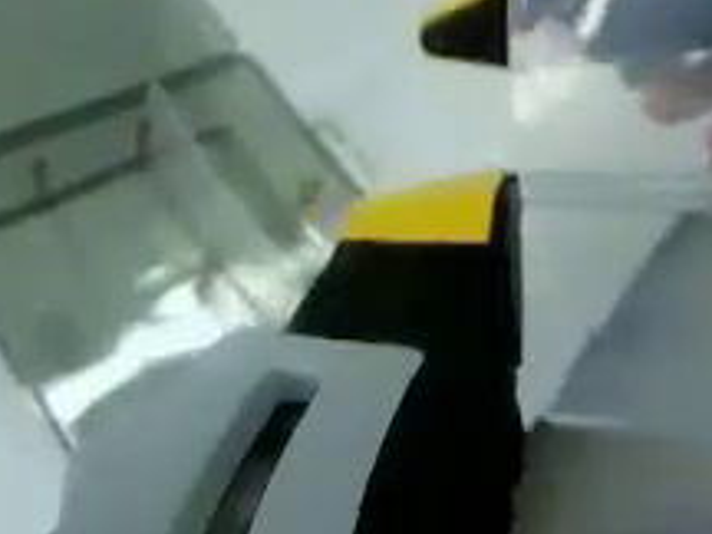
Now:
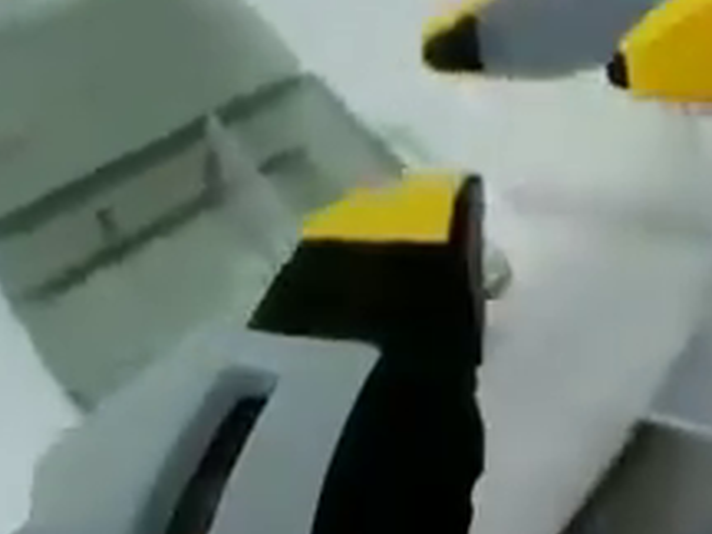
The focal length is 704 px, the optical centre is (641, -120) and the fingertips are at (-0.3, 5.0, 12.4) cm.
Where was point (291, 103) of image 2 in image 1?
[223, 81]
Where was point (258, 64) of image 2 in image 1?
[197, 39]
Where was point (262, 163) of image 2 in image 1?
[197, 134]
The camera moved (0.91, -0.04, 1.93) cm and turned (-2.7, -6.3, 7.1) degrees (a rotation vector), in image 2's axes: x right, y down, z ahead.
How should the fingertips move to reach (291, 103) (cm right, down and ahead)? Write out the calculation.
In image 1: (223, 81)
Lens distortion: too large to triangulate
Estimated depth ≈ 25.0 cm
Right of the camera ≈ -14.2 cm
Down from the camera ≈ 9.1 cm
From the fingertips = (right, down, depth) - fingertips = (-14.2, 9.1, 25.0) - (-0.3, 5.0, 12.4) = (-13.9, 4.1, 12.6) cm
If I closed now, would that point be between the fingertips? no
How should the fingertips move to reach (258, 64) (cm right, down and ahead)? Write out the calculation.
In image 1: (197, 39)
Lens distortion: too large to triangulate
Estimated depth ≈ 26.4 cm
Right of the camera ≈ -16.6 cm
Down from the camera ≈ 8.0 cm
From the fingertips = (right, down, depth) - fingertips = (-16.6, 8.0, 26.4) - (-0.3, 5.0, 12.4) = (-16.3, 3.0, 14.0) cm
If I closed now, would that point be between the fingertips? no
